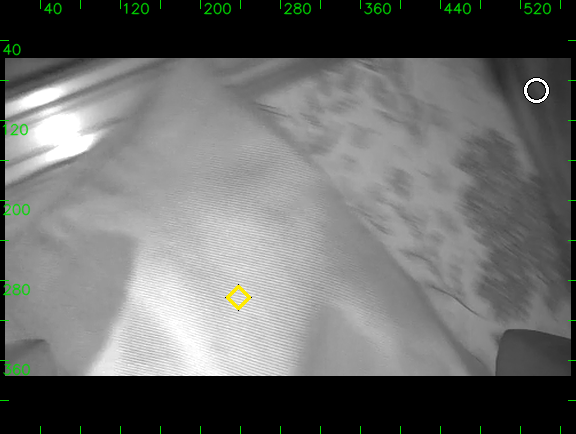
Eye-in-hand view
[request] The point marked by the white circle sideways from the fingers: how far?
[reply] right: 18.6 cm
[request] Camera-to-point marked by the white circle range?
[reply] 30.7 cm
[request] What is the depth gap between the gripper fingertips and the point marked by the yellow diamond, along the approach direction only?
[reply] 12.6 cm
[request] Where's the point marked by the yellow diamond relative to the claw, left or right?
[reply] left
